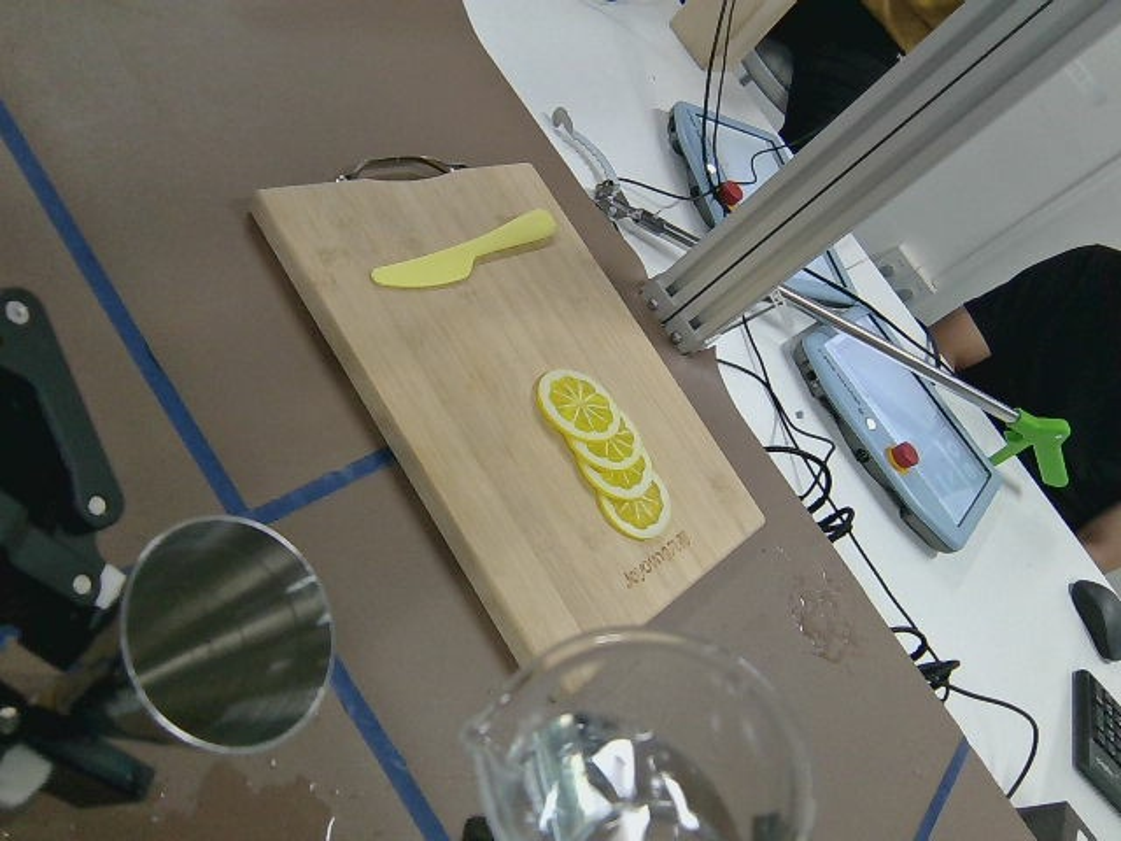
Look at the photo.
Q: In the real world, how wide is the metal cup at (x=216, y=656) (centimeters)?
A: 4.7
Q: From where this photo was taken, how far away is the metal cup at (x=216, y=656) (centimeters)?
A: 19.1
